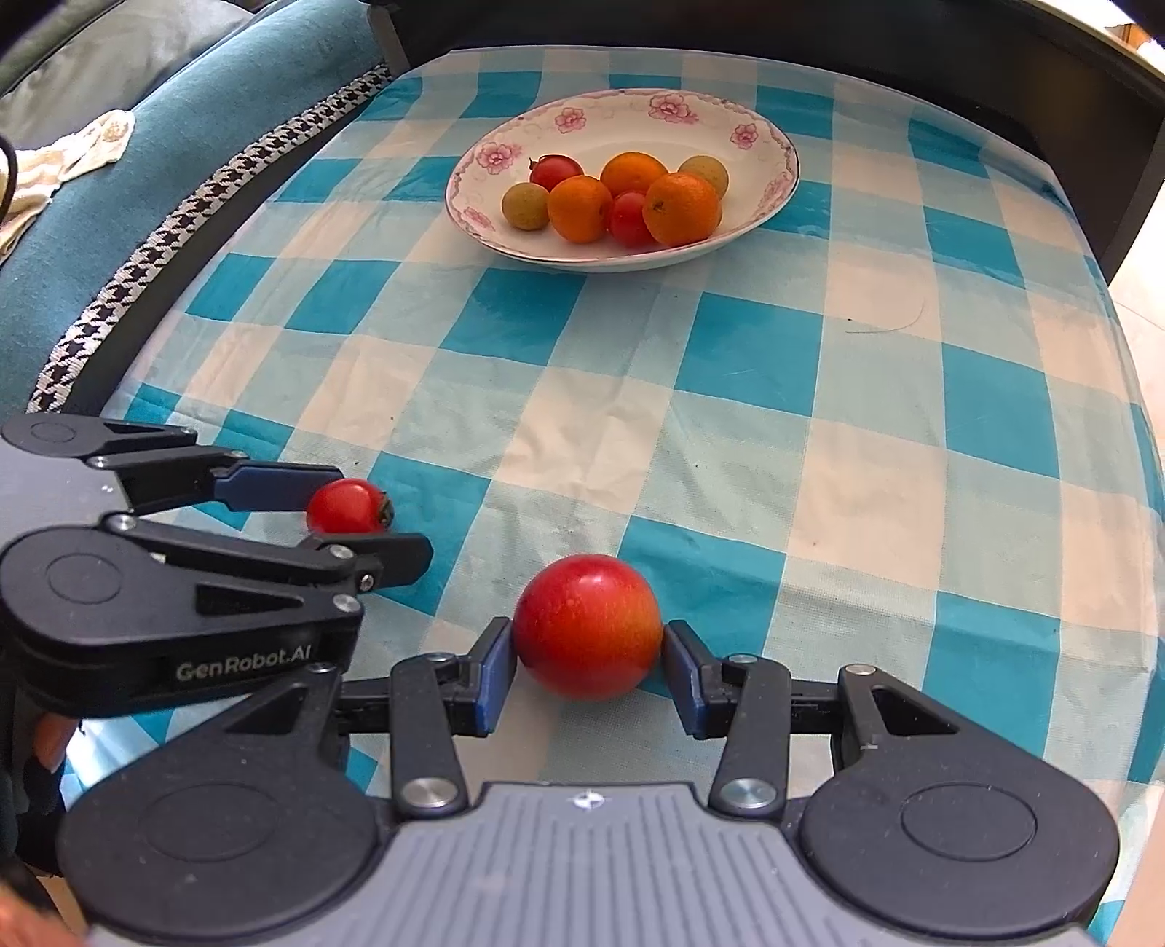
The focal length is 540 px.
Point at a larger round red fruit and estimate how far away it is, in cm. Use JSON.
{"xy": [588, 629], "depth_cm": 12.2}
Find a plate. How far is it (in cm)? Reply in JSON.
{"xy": [673, 126], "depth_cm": 26.8}
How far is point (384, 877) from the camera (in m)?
0.042
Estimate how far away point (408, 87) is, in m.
0.348
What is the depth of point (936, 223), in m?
0.222
